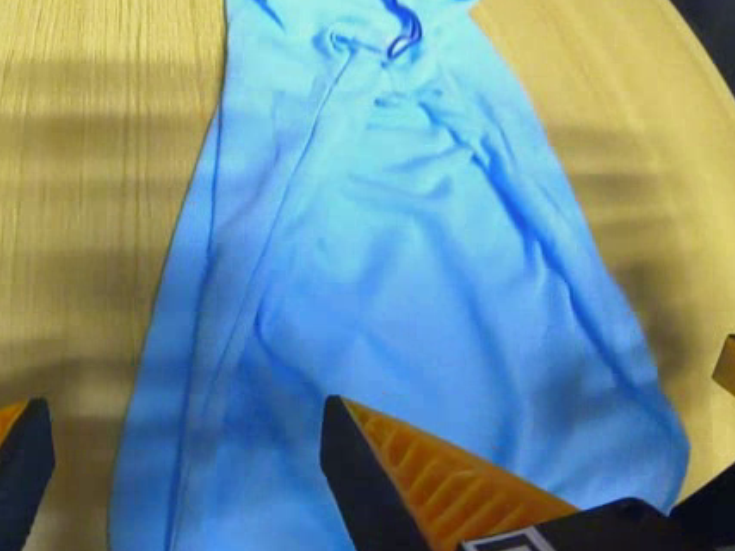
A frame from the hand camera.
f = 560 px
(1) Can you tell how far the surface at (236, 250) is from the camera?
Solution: 0.248 m
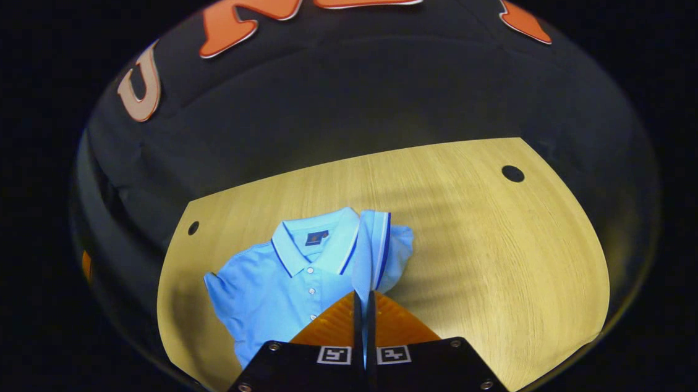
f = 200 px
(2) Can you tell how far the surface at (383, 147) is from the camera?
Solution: 0.429 m
